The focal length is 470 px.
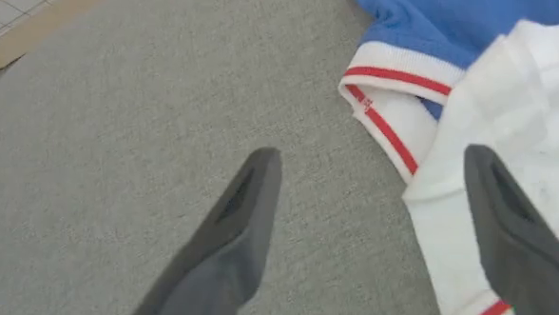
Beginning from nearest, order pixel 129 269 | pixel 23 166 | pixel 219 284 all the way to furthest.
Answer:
pixel 219 284, pixel 129 269, pixel 23 166

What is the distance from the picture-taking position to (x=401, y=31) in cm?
21.1

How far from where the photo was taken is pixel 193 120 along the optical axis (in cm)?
28.0

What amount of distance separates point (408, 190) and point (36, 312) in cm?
23.4

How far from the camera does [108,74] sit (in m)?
0.337

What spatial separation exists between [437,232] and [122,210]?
0.600ft

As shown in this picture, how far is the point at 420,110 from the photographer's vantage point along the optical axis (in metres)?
0.203

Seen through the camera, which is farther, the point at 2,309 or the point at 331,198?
the point at 2,309

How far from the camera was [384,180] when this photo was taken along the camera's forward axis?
0.209 meters

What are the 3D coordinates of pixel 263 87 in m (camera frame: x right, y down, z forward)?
(-0.009, -0.039, 0.261)

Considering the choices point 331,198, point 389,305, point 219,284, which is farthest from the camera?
point 331,198

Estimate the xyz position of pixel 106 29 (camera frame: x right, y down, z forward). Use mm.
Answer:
(-127, -95, 361)

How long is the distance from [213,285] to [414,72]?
5.96 inches

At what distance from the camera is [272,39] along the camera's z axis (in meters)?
0.270

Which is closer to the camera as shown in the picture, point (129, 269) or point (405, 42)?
point (405, 42)

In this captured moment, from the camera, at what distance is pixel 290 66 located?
25.7 centimetres

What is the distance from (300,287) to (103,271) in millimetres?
124

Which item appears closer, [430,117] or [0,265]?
[430,117]

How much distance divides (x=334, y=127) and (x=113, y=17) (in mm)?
218

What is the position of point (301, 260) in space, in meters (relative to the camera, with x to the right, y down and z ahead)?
(0.010, 0.047, 0.220)

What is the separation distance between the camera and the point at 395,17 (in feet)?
0.697

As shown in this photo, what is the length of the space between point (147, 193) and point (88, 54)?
0.140 m

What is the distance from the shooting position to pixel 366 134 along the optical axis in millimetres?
220
